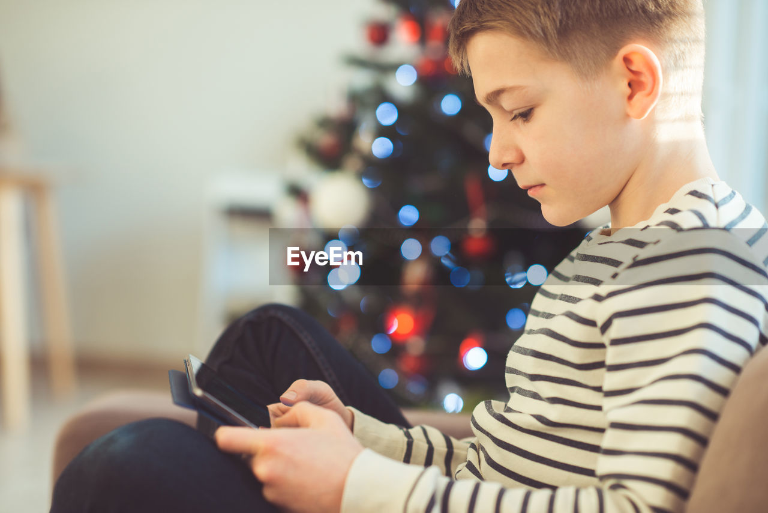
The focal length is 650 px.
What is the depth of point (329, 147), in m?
1.872
